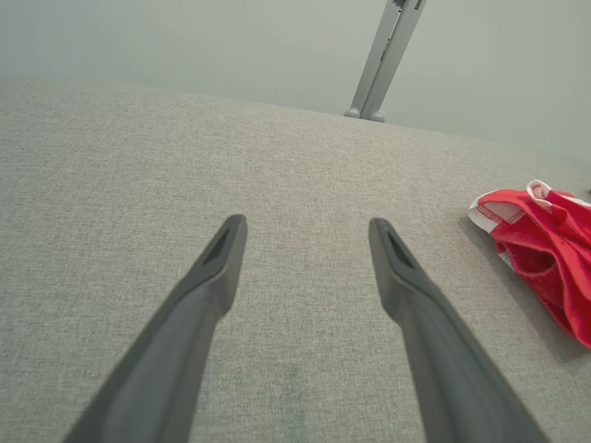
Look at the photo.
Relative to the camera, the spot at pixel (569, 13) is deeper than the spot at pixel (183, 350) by 50.6 cm.
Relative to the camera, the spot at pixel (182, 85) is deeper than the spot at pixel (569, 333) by 40.2 cm.
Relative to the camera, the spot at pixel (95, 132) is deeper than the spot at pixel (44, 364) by 11.6 cm.
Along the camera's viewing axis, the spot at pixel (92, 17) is 51.2 cm out.
